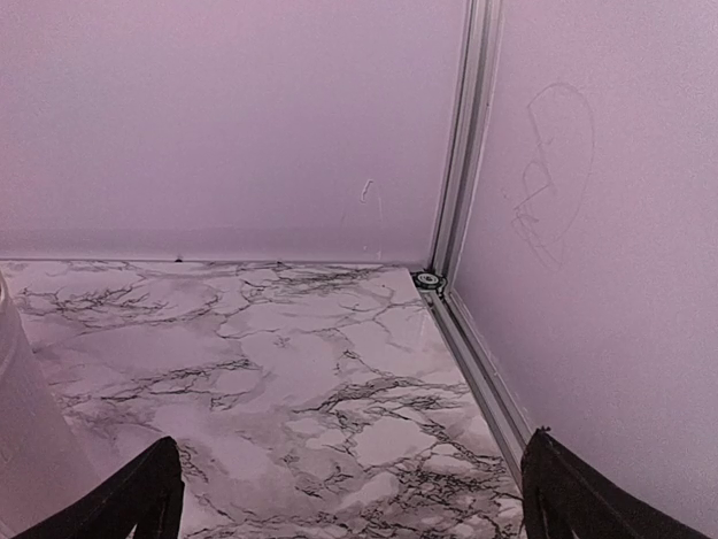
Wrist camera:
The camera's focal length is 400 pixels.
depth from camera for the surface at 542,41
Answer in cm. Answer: ~30.2 centimeters.
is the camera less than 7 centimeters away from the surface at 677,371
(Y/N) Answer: N.
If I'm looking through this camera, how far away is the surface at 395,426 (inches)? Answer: ~10.5 inches.
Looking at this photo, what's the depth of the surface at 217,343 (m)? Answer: ~0.325 meters.
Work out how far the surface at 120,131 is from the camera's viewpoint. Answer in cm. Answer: ~39.3 centimeters.
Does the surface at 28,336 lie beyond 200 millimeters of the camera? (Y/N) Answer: Y.
